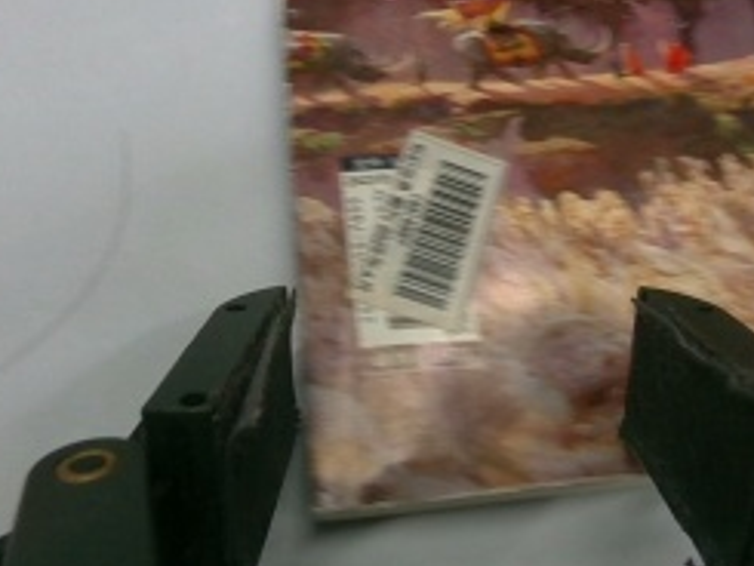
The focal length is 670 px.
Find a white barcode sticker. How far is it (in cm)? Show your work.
Position in the image: (438, 204)
Edge pixels: (378, 216), (485, 244)
Size in pixels = sqrt((485 - 378)**2 + (244 - 216)**2) = 111 px
Actual size ~ 1.8 cm
Distance from the camera = focal length * actual size / size in pixels = 670 * 1.8 / 111 = 10.9 cm
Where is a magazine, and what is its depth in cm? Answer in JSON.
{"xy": [697, 109], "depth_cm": 14.3}
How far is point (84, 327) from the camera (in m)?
0.11
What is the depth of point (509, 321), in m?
0.10
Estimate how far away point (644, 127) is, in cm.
13.5
